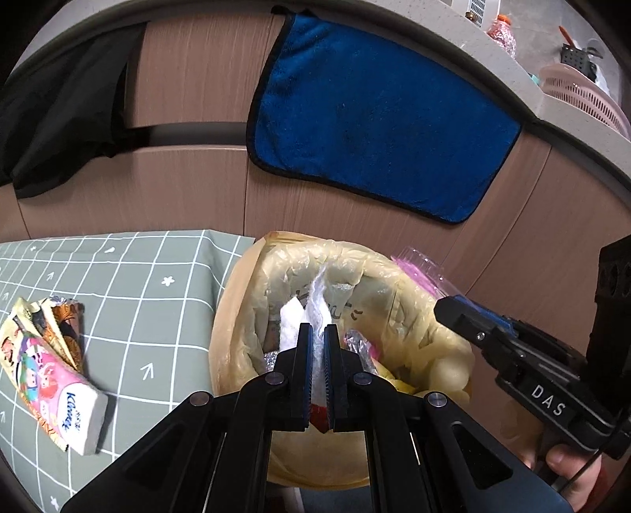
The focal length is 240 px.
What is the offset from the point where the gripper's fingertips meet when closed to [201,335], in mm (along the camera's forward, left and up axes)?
(48, 95, -22)

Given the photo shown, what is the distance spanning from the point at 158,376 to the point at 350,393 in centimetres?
15.2

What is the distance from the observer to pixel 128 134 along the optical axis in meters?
0.18

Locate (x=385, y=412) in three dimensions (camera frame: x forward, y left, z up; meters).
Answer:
(0.061, -0.021, -0.044)

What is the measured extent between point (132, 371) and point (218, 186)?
21.1 centimetres

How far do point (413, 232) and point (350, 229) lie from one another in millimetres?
108

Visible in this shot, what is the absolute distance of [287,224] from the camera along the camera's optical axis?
30.6 centimetres

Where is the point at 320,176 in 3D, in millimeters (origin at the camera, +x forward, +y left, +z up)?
(263, -4, 102)

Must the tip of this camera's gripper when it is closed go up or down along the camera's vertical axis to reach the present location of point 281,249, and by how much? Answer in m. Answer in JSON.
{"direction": "up", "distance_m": 0.052}

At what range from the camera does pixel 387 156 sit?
0.844 ft

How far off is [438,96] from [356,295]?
264 millimetres

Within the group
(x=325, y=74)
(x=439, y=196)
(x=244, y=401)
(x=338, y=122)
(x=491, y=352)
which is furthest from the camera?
(x=439, y=196)

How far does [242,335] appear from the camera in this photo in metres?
0.16

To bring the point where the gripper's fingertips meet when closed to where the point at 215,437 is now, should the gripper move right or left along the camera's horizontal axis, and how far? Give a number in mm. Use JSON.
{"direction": "left", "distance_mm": 31}

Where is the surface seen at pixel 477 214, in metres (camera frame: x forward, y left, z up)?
(0.352, -0.283, 0.092)

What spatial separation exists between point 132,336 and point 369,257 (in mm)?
257

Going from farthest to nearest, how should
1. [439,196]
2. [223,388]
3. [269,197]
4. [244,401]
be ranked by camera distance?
[439,196] → [269,197] → [223,388] → [244,401]

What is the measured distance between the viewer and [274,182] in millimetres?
264

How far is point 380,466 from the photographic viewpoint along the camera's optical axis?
42mm

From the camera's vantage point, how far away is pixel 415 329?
0.24m

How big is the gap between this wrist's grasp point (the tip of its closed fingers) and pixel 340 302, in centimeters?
15.2

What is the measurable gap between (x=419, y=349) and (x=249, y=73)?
332mm

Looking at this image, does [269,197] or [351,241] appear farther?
[351,241]

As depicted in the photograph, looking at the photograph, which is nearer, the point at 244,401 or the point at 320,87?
the point at 244,401

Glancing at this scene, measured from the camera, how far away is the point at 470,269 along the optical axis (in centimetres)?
40.6

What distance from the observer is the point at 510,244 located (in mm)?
315

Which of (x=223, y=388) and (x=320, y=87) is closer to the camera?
(x=223, y=388)
